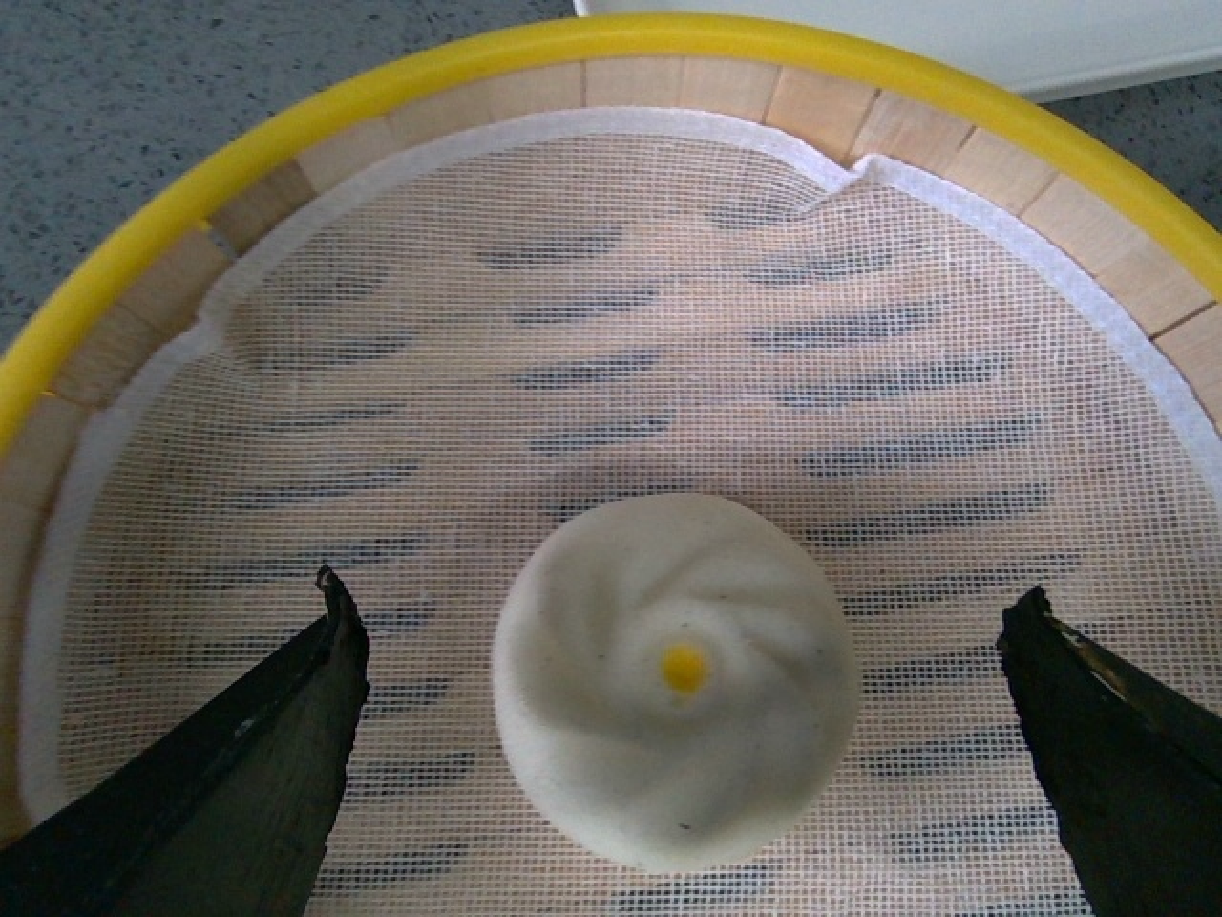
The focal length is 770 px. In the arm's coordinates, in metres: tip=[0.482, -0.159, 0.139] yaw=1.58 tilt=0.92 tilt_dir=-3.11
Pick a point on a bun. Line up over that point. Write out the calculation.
Bun: at (674, 675)
Where the gripper would land: (676, 631)
Gap right in the picture ≈ 0.000 m
Gap up in the picture ≈ -0.006 m
Picture right, in the arm's axes = (cos(yaw), sin(yaw)) = (cos(1.58), sin(1.58)) = (-0.009, 1.000)
Picture up, in the arm's axes = (-sin(yaw), cos(yaw)) = (-1.000, -0.009)
Move = gap right * picture right + gap up * picture up = 0.000 * (-0.009, 1.000) + (-0.006) * (-1.000, -0.009) = (0.006, 0.000) m
New position = tip + move = (0.482, -0.159) + (0.006, 0.000) = (0.488, -0.159) m
Distance to move = sqrt(0.006^2 + 0.000^2) = 0.006 m
Lined up before the move (within 0.02 m)? 0.006 < 0.02, so yes
